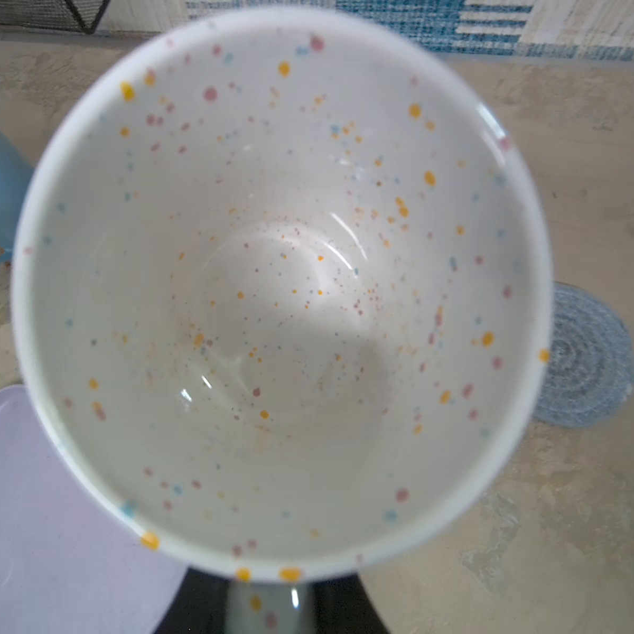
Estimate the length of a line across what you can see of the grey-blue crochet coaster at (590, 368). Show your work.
True size ≈ 9.6 cm
Opposite edges: (580, 426), (600, 301)
Size in pixels = √((600 - 580)² + (426 - 301)²) = 127 px
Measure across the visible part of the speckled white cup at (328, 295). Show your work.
True size ≈ 8.8 cm
Opposite edges: (12, 284), (550, 304)
Size in pixels = √((550 - 12)² + (304 - 284)²) = 538 px
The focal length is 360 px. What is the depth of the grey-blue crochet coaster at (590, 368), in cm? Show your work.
Distance = focal length · true size / size in pixels = 360 · 9.6 / 127 = 27.2 cm
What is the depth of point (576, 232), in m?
0.309
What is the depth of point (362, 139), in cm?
7.8
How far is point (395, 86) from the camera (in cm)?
6.5
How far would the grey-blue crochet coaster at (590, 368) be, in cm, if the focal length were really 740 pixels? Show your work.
Distance = focal length · true size / size in pixels = 740 · 9.6 / 127 = 55.9 cm
